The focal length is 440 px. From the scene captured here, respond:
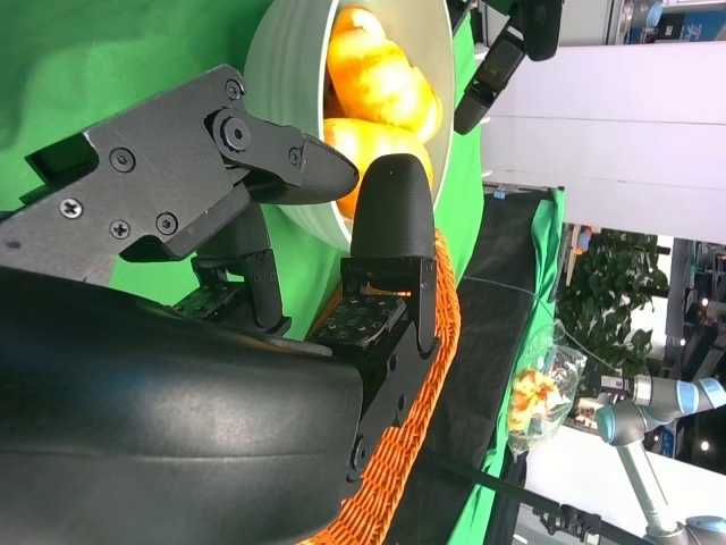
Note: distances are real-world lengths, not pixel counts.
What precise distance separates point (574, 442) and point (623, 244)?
364.0 cm

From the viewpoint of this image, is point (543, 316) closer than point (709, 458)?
Yes

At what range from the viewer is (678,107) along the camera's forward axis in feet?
6.855

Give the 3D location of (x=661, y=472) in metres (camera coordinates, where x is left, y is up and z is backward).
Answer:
(-1.152, -0.794, -1.718)

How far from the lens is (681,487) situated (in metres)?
1.670

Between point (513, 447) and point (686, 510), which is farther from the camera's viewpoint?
point (686, 510)

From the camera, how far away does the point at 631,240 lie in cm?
479.1

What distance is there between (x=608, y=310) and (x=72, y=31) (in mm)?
5197

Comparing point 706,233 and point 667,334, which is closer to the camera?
point 706,233

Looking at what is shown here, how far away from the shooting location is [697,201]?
2393mm

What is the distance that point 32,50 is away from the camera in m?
0.179

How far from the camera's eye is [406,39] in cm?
31.9

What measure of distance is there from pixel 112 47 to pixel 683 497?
2.163 meters

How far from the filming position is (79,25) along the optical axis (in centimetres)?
19.3

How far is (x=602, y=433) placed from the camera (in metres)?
1.491

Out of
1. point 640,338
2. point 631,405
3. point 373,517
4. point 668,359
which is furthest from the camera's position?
point 668,359

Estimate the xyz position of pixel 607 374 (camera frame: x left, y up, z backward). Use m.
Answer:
(-0.632, -0.273, -1.163)

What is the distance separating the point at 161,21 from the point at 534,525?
1.697 m

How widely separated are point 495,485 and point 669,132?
7.100ft

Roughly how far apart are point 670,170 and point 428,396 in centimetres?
249.9

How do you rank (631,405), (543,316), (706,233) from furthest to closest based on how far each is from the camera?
(706,233) > (631,405) > (543,316)

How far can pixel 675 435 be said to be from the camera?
5.015 m

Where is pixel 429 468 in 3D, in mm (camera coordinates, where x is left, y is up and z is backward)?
(-122, -402, -897)
